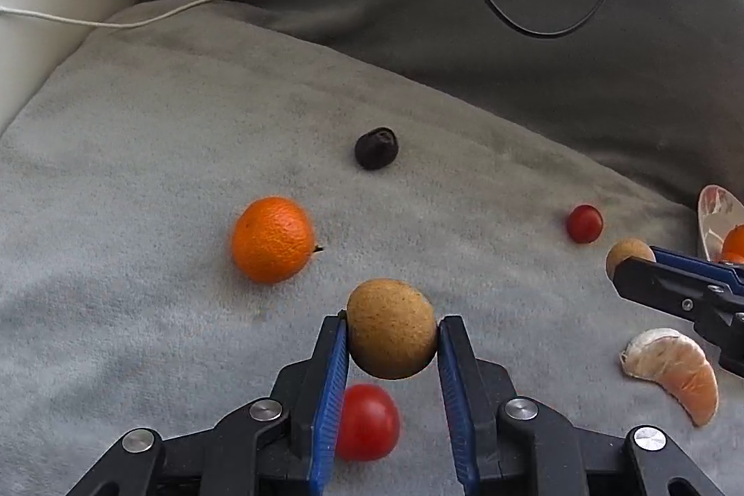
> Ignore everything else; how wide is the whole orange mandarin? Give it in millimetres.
around 37 millimeters
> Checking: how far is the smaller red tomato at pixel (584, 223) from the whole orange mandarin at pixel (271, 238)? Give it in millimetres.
around 193 millimeters
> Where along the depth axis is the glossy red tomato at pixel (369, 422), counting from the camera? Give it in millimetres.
around 149 millimeters
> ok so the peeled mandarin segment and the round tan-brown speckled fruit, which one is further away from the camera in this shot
the peeled mandarin segment
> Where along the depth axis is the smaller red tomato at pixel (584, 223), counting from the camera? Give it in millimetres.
around 256 millimeters
